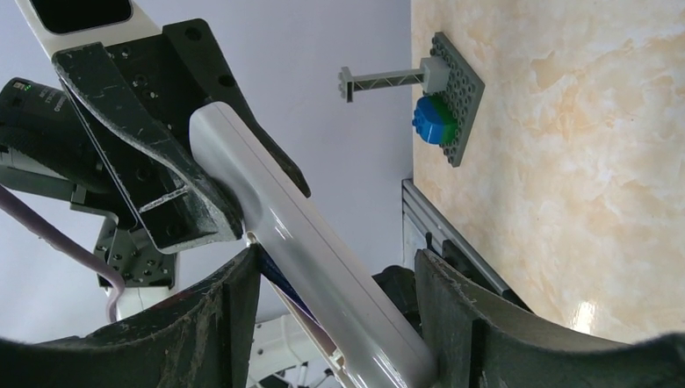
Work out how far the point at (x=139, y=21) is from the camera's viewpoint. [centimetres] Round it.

20 centimetres

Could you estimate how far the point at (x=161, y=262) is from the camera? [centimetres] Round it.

30 centimetres

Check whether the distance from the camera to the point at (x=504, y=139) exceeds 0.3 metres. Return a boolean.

True

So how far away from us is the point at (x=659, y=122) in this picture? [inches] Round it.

9 inches

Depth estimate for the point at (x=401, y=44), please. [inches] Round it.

26 inches

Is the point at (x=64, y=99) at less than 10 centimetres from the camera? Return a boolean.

False

